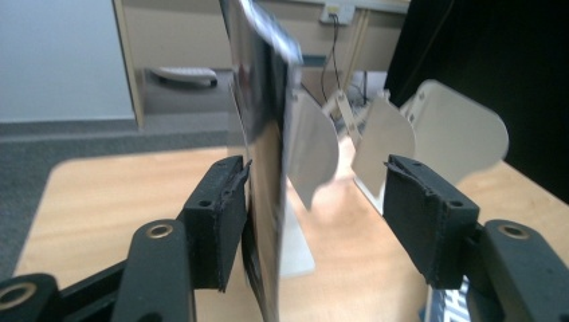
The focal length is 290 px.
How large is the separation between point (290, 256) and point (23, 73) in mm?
1494

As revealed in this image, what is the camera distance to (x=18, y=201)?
1078 millimetres

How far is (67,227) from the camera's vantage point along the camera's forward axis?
1.087 feet

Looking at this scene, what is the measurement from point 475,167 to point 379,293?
8.09 inches

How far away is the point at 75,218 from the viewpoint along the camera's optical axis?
0.34 metres

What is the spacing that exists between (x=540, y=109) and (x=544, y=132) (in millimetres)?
89

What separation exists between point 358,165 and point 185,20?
119.0cm

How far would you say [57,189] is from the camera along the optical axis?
37.1 cm

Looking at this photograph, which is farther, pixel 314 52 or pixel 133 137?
pixel 314 52

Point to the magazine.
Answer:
(265, 154)

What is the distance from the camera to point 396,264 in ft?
1.19

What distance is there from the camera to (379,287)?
0.33m

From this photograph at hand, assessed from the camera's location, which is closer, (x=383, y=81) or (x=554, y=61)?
(x=554, y=61)

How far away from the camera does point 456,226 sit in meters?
0.07

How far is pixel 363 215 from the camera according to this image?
42.2 cm

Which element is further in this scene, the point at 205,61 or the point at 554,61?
the point at 205,61

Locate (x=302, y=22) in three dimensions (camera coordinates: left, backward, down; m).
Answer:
(-0.095, -1.470, -0.703)

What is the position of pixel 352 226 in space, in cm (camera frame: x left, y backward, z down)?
(-9.4, -40.1, 9.1)
